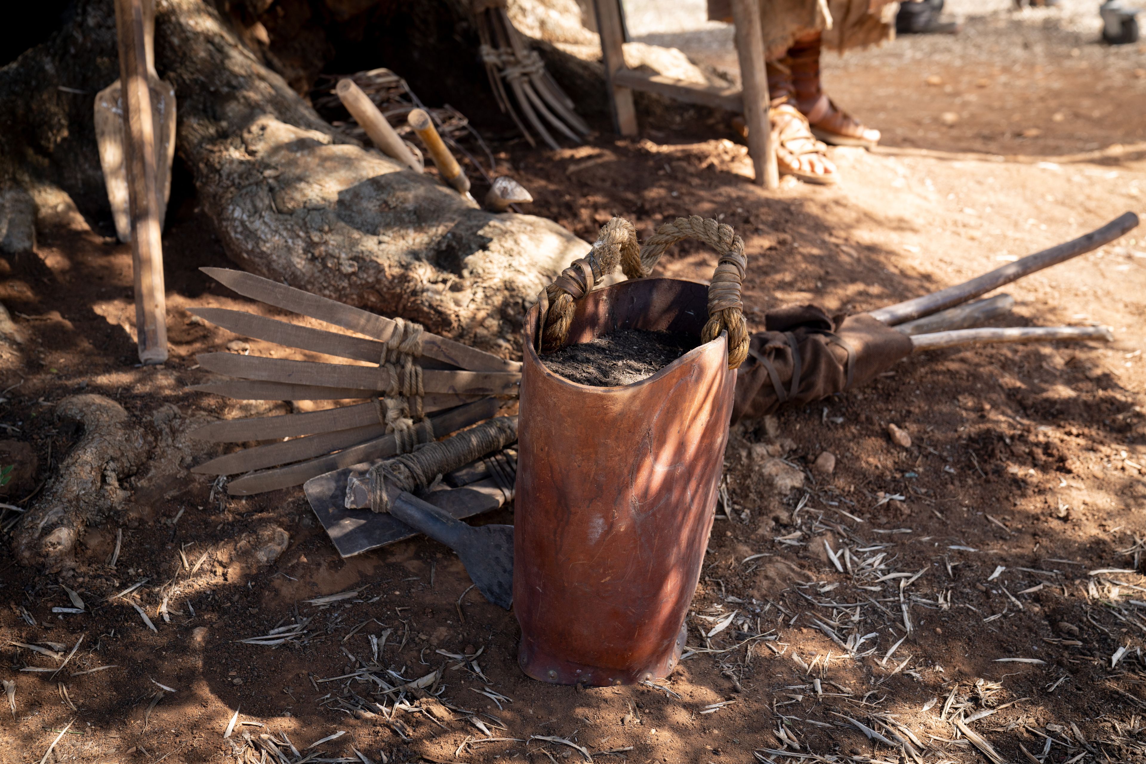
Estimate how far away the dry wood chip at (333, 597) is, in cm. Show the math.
Endpoints: (310, 603), (358, 592)
Actual span ≈ 14.8 cm
Apparent span = √((358 − 310)² + (603 − 592)²) = 49 px
Focal length ≈ 730 px
Distance = focal length × actual span / apparent span = 730 × 14.8 / 49 = 220.5 cm
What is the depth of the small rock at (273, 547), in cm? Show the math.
Endpoints: (285, 530), (260, 564)
Actual span ≈ 13.3 cm
Apparent span = √((285 − 260)² + (564 − 530)²) = 42 px
Distance = focal length × actual span / apparent span = 730 × 13.3 / 42 = 231.2 cm
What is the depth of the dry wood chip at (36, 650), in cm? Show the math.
Endpoints: (8, 641), (58, 657)
Actual span ≈ 14.1 cm
Apparent span = √((58 − 8)² + (657 − 641)²) = 52 px
Distance = focal length × actual span / apparent span = 730 × 14.1 / 52 = 197.9 cm
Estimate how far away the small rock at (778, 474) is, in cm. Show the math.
Endpoints: (759, 464), (801, 487)
Actual span ≈ 18.2 cm
Apparent span = √((801 − 759)² + (487 − 464)²) = 48 px
Distance = focal length × actual span / apparent span = 730 × 18.2 / 48 = 276.8 cm
